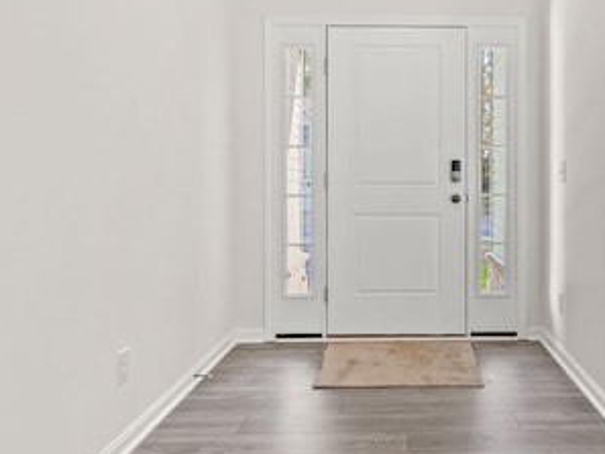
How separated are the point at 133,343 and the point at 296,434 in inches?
30.1

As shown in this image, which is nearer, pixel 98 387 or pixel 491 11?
pixel 98 387

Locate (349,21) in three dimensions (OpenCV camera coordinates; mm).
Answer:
(314, -1360, 4805)

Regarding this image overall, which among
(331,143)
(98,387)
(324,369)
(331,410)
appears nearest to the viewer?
(98,387)

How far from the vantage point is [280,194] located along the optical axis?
496cm

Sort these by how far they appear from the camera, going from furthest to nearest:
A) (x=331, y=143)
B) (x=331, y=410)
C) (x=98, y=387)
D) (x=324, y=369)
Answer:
(x=331, y=143), (x=324, y=369), (x=331, y=410), (x=98, y=387)

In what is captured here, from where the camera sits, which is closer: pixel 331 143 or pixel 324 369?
pixel 324 369

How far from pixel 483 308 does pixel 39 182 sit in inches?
128

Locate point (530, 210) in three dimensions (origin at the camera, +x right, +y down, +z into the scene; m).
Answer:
(1.51, -0.11, 4.72)

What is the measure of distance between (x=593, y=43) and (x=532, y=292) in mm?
1964

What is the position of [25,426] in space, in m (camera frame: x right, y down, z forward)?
(-0.77, 0.56, 2.29)

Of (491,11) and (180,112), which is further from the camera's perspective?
(491,11)

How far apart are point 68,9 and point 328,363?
2496mm

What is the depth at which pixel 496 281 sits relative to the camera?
484 cm

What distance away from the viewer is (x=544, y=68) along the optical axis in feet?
15.0

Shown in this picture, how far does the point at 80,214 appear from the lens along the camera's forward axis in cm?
263

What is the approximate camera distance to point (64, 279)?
2.51m

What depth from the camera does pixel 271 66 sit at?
4897 millimetres

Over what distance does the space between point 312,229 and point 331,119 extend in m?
0.74

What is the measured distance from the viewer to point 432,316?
489 cm

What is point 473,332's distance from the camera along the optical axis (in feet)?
15.9

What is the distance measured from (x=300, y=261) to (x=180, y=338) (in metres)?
1.36

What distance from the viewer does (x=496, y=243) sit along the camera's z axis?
4835 mm
